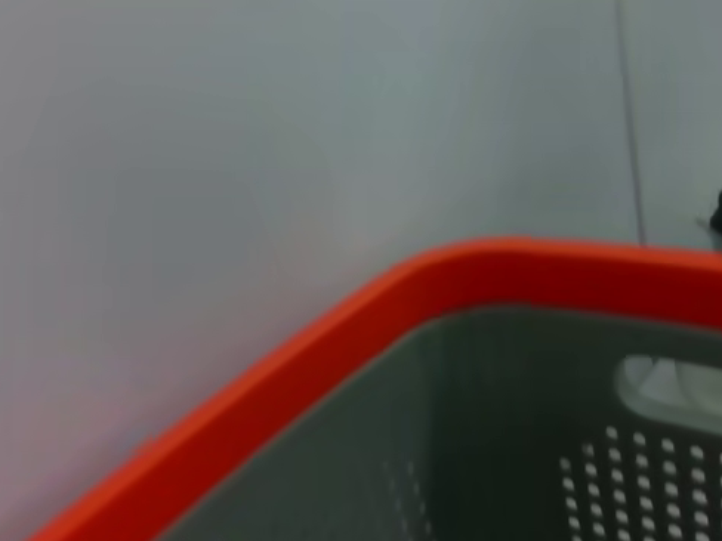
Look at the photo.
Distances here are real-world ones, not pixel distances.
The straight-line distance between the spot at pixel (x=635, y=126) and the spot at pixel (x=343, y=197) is 22.6 cm.
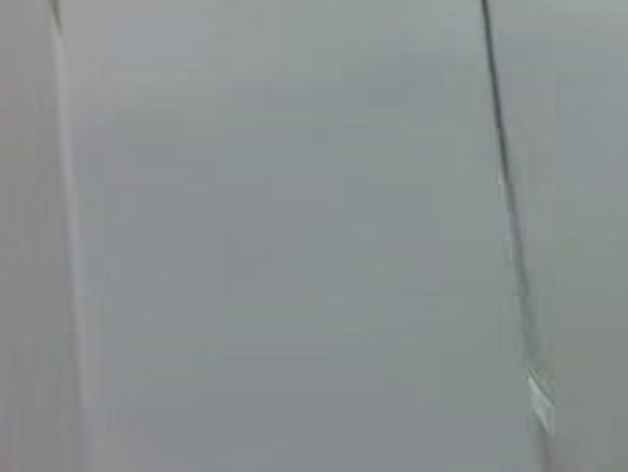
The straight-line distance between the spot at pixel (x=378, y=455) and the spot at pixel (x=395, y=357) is 8.5 cm.
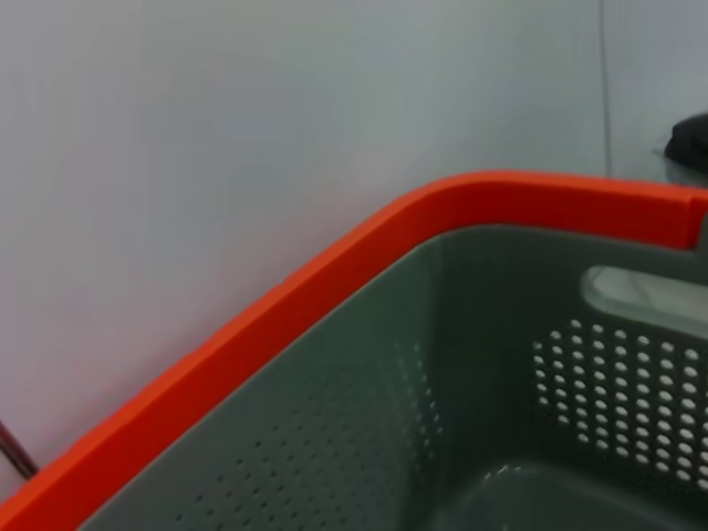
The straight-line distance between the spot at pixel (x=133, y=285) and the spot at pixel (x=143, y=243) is 1.7 cm.
